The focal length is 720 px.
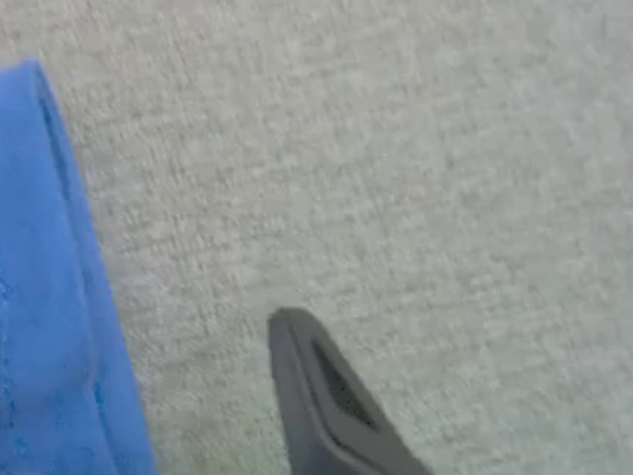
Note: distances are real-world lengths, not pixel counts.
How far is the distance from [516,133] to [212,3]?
0.188 feet

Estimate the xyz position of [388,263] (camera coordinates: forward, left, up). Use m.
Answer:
(0.127, -0.011, -0.004)

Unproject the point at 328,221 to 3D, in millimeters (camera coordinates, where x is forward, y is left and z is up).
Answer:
(127, -2, 3)

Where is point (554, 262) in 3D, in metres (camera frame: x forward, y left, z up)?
(0.134, -0.037, -0.004)

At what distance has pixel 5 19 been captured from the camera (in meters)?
0.124

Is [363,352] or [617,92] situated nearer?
[363,352]

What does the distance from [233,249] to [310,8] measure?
1.88 inches

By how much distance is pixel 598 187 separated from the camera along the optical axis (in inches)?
5.49

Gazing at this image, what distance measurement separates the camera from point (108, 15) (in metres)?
0.128

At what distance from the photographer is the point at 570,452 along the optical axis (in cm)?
12.7

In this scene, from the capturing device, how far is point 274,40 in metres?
0.134

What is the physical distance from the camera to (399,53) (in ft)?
0.454

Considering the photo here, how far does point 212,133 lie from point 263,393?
0.147 ft

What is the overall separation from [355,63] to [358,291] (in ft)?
0.135

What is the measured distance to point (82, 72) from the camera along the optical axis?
124mm

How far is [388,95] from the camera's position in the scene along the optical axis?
0.135 m

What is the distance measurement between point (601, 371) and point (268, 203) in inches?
2.30

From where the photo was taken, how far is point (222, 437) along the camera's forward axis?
0.113 meters

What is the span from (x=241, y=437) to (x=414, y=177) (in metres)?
0.053

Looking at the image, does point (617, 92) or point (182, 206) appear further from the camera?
point (617, 92)
